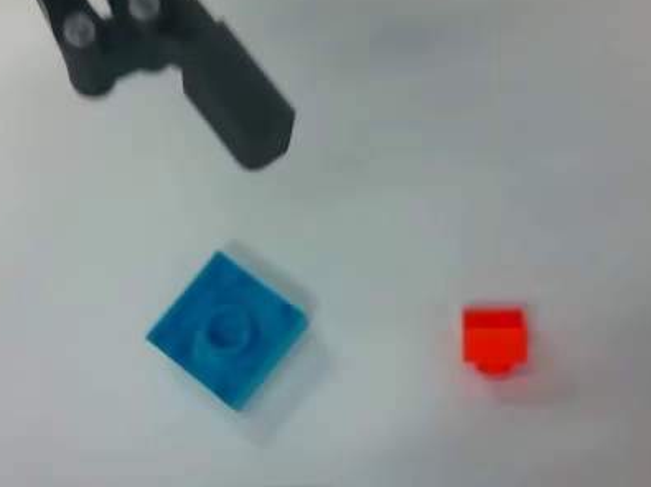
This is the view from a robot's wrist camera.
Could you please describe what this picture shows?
A dark gripper reaches in from the upper left over a pale, smooth surface holding a blue toy brick and a small red one.
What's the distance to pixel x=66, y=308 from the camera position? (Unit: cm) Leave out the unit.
28.1
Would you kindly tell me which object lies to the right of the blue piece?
A small red block lies to the right of the blue piece.
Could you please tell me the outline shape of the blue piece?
The blue piece has a square outline.
